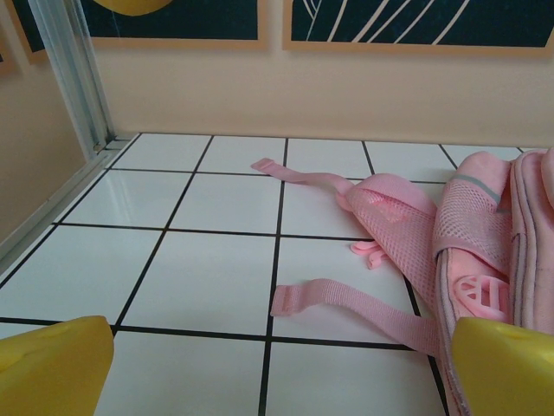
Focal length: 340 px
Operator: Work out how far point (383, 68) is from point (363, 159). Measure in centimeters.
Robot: ~13 cm
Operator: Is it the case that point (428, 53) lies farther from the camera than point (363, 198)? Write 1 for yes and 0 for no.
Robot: 1
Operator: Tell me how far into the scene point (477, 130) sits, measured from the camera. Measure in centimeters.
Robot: ~47 cm
